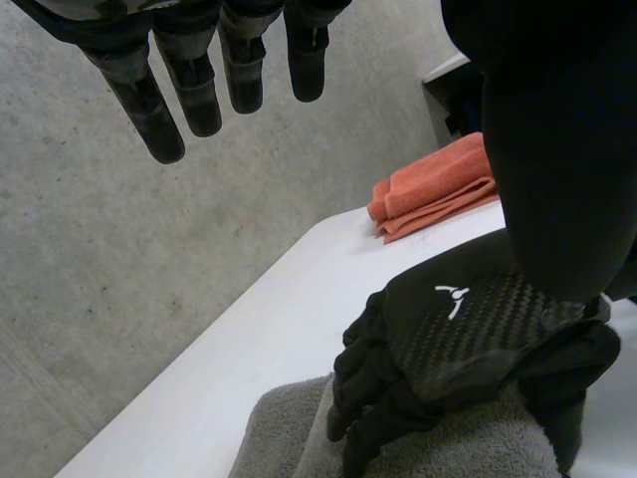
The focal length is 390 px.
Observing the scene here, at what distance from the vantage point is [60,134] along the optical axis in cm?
60.8

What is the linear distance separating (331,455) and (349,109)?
1.130 m

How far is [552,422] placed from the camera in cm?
18.2

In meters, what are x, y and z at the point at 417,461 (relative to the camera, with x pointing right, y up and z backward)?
(0.048, -0.108, -0.191)

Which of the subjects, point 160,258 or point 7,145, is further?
point 160,258

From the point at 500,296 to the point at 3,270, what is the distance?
0.621m

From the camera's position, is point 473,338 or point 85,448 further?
point 85,448

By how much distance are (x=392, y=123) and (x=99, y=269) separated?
110.4 cm

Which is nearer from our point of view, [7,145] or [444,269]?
[444,269]

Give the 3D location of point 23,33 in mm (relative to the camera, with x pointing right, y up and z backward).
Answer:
(-454, 320, -595)

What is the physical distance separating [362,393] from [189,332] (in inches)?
22.36

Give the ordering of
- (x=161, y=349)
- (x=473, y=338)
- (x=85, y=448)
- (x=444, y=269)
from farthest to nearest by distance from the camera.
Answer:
(x=161, y=349) > (x=85, y=448) > (x=444, y=269) > (x=473, y=338)

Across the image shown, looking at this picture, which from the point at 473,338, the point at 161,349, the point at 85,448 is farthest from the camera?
the point at 161,349

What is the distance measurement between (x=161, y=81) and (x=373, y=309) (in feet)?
2.330

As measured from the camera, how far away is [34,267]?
1.816 ft

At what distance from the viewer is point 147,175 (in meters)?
0.702

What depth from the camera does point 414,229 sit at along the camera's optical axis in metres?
0.615

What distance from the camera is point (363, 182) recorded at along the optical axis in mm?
1204

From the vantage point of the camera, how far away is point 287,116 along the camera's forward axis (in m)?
0.999

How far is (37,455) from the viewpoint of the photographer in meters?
0.520

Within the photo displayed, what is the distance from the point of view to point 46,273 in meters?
0.563

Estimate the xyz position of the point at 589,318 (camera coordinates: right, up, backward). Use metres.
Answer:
(0.113, -0.032, -0.162)

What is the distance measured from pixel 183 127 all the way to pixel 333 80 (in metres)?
0.581
